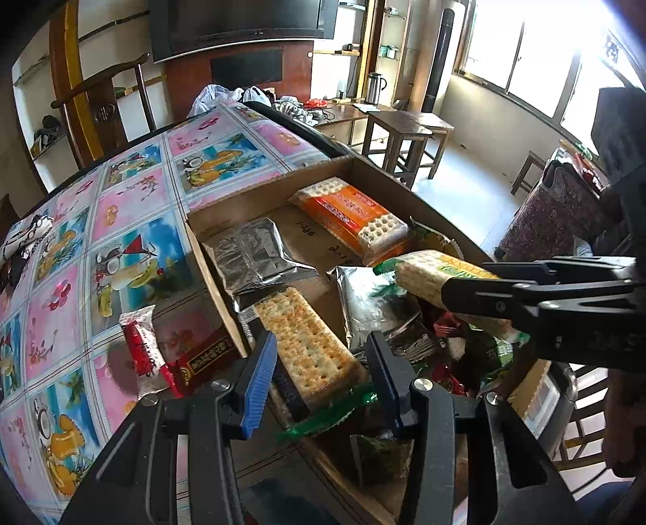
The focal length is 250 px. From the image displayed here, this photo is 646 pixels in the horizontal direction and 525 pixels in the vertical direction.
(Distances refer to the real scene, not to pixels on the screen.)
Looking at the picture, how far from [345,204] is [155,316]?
206mm

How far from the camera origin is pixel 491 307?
94 mm

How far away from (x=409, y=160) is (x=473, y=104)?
1662 millimetres

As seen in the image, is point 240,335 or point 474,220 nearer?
point 240,335

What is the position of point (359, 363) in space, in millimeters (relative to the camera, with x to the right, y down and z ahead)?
(19, 47, 121)

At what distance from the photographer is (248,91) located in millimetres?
1046

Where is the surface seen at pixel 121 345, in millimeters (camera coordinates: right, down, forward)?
(-176, 64, 158)

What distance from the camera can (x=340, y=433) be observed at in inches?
5.54

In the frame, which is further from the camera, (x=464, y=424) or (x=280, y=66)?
(x=280, y=66)

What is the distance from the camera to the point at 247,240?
0.656 ft

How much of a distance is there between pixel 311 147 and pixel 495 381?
372 mm

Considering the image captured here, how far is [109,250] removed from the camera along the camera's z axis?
0.711 feet

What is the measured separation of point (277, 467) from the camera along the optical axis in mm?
125

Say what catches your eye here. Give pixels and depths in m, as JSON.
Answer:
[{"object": "orange cracker pack", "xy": [355, 218], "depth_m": 0.223}, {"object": "flowered tablecloth", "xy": [121, 226], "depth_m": 0.240}, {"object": "shallow cardboard box", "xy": [259, 194], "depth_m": 0.231}]

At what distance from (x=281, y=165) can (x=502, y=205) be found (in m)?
2.171

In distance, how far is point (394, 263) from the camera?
15.9cm

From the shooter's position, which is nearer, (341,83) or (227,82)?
(227,82)

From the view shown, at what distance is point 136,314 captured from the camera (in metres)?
0.158
